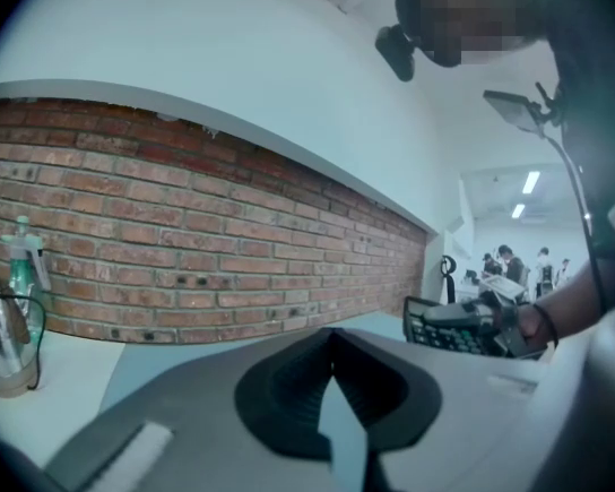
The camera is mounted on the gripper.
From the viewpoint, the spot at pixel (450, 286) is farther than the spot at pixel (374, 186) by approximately 33.8 cm.
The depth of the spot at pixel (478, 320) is 16.4 cm.
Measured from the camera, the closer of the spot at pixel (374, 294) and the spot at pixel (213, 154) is the spot at pixel (213, 154).
